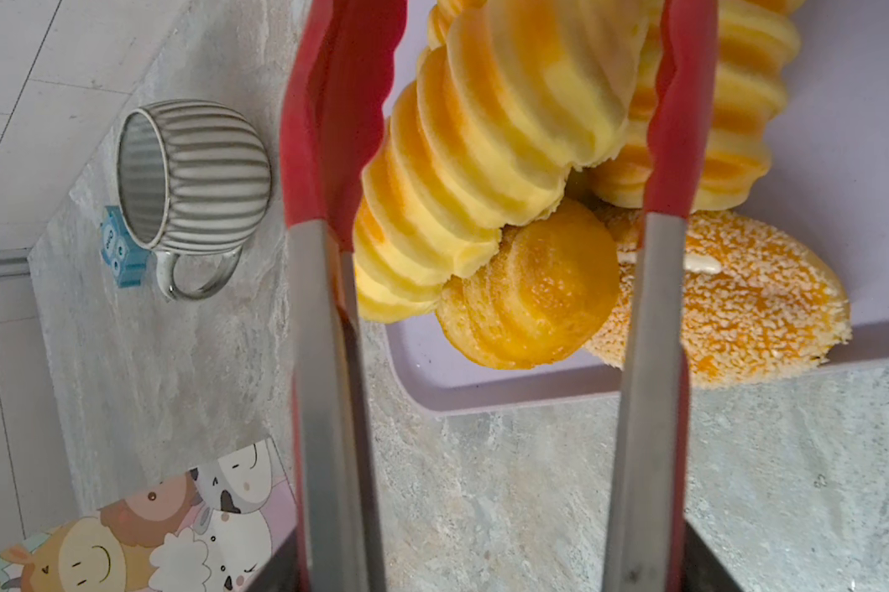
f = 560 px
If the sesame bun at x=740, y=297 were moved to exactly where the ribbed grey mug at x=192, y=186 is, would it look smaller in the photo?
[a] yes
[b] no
a
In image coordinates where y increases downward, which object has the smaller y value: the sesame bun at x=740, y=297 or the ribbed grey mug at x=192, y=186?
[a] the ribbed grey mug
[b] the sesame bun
a
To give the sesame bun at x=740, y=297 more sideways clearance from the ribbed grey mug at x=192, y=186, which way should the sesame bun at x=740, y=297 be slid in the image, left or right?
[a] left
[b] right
b
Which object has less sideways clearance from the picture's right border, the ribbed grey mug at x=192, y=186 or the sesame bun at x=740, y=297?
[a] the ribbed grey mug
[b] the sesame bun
b
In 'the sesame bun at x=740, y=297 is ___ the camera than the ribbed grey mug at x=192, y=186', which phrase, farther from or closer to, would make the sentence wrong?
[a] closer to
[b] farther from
b
